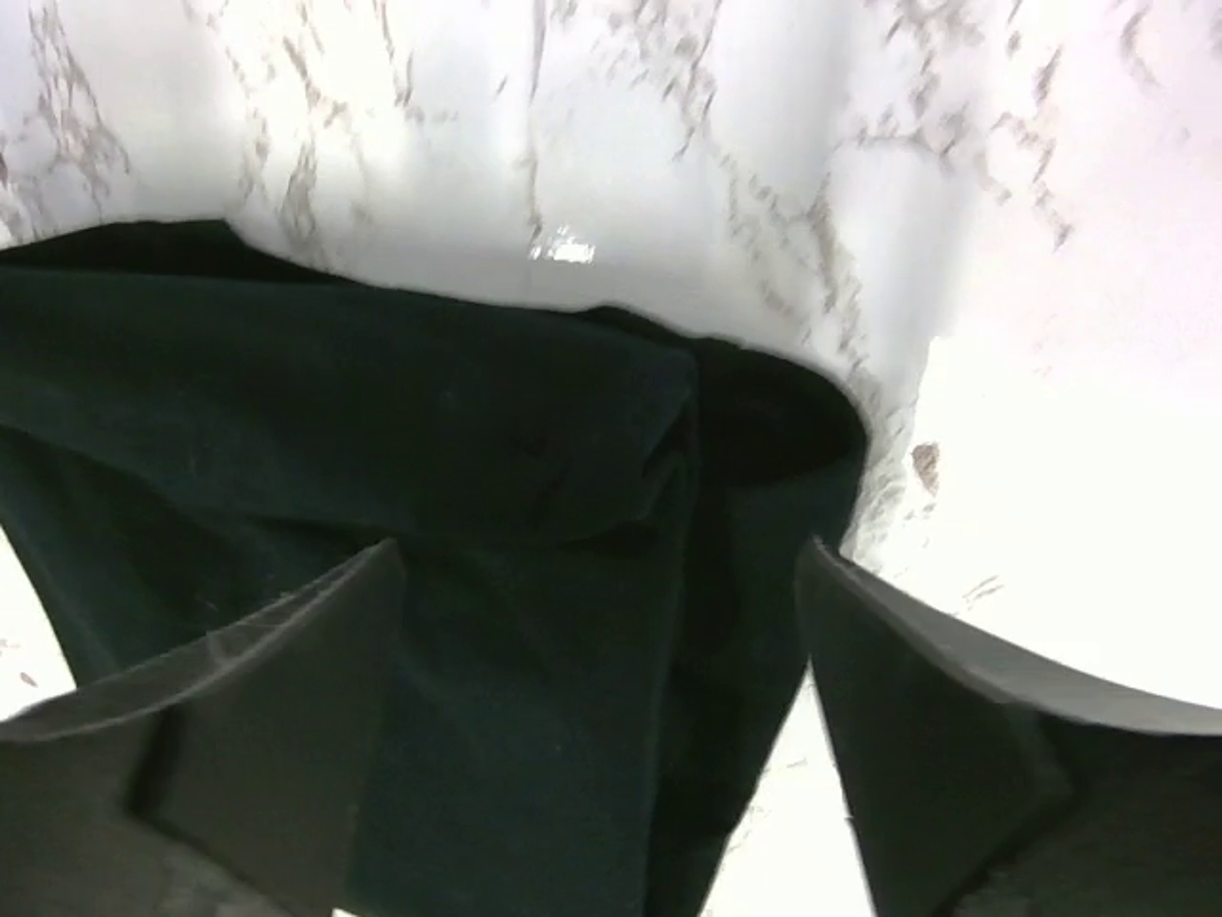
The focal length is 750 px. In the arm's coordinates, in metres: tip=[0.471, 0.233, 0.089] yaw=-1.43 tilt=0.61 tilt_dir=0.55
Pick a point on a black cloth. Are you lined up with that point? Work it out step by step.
Black cloth: at (600, 488)
Going straight down, the gripper lands at: (618, 533)
Offset right in the picture ~ 0.000 m
Offset up in the picture ~ 0.016 m
Picture right, in the arm's axes = (cos(yaw), sin(yaw)) = (cos(-1.43), sin(-1.43)) = (0.140, -0.990)
Picture up, in the arm's axes = (-sin(yaw), cos(yaw)) = (0.990, 0.140)
Move = offset right * picture right + offset up * picture up = 0.000 * (0.140, -0.990) + 0.016 * (0.990, 0.140) = (0.016, 0.002) m
New position = tip + move = (0.471, 0.233) + (0.016, 0.002) = (0.487, 0.235) m
Length of the move = sqrt(0.016**2 + 0.002**2) = 0.016 m
Lined up (within 0.02 m)? 0.016 < 0.02, so yes
